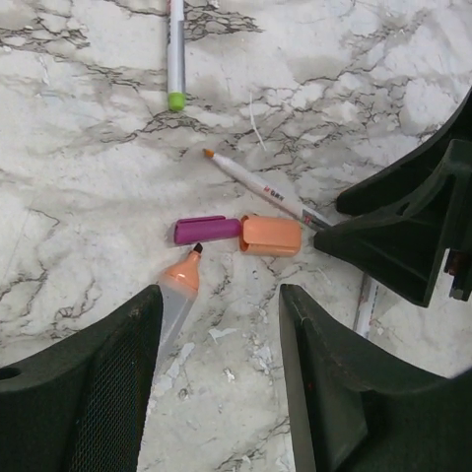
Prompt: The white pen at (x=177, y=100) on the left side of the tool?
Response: yes

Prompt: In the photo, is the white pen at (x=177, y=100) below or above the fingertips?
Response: above

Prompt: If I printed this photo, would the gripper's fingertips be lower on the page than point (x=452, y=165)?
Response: yes

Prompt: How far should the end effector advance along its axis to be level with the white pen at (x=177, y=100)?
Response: approx. 14.5 cm

